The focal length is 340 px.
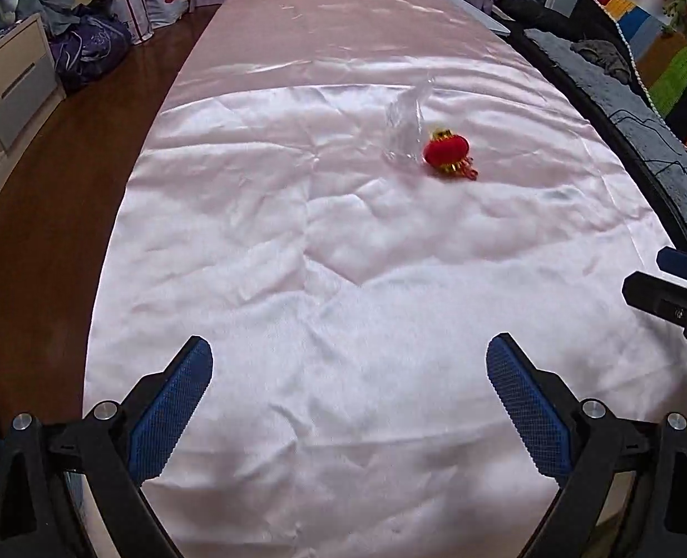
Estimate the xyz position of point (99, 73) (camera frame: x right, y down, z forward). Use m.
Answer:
(-1.143, -0.903, 1.063)

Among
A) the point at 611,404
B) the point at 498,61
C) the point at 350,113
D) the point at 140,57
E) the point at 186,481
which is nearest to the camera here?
the point at 186,481

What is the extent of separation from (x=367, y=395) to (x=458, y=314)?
0.242ft

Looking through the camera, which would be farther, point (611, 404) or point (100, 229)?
point (100, 229)

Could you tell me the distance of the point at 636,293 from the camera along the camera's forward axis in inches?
5.02

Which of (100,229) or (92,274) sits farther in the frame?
(100,229)

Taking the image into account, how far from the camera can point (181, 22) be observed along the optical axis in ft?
4.75

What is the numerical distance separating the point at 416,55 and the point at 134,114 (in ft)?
3.44

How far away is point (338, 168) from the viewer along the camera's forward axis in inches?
9.97

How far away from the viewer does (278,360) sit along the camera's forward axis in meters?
0.18

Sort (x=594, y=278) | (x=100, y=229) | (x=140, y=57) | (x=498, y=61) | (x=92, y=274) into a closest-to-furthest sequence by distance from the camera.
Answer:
1. (x=594, y=278)
2. (x=498, y=61)
3. (x=92, y=274)
4. (x=100, y=229)
5. (x=140, y=57)

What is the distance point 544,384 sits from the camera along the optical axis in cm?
7.9

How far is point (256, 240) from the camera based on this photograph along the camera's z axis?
8.54 inches

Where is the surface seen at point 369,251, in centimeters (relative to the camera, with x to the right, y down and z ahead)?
(1.6, -1.8, 21.8)

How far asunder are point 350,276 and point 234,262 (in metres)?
0.07

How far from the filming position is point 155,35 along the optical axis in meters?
1.36

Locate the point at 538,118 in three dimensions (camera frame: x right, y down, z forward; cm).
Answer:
(22.6, -17.9, 31.7)

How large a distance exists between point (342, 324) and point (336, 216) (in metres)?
0.08

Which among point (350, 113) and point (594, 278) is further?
point (350, 113)

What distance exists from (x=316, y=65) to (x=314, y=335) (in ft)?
1.03

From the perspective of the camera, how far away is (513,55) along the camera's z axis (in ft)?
1.39

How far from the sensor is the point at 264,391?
17.2cm

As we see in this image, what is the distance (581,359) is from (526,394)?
151 mm
